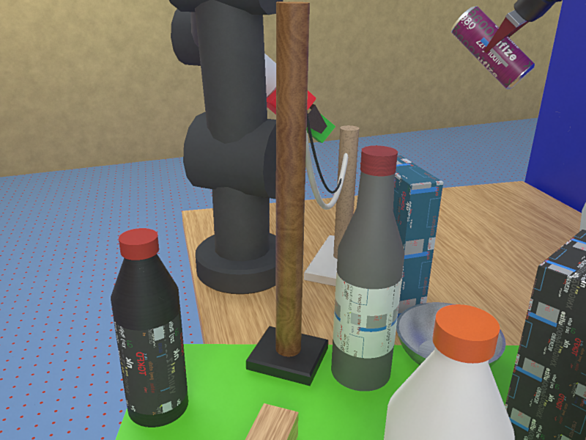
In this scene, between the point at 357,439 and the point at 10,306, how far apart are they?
1.689m

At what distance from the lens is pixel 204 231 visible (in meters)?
0.824

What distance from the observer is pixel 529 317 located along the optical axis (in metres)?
0.399

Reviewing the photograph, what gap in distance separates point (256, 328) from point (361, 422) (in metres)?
0.171

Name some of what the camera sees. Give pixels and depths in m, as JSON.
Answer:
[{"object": "bottle", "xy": [368, 279], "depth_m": 0.460}, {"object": "can", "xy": [499, 56], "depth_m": 0.810}]

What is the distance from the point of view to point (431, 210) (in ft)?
1.831

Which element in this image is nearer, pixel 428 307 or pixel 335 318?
pixel 335 318

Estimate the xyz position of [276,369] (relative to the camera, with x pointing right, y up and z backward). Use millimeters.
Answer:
(-16, -146, -521)

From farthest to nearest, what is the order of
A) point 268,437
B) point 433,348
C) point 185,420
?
point 433,348 > point 185,420 > point 268,437

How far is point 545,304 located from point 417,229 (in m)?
0.191

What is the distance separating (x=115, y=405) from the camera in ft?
4.596

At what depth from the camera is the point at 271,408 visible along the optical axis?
0.453m

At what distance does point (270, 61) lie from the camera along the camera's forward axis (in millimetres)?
866

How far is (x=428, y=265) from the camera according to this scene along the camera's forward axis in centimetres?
58.8

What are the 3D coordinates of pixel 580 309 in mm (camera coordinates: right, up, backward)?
(200, -62, -369)

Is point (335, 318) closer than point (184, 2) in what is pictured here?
Yes

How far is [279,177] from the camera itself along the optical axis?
1.504 feet

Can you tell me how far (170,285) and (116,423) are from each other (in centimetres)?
107.7
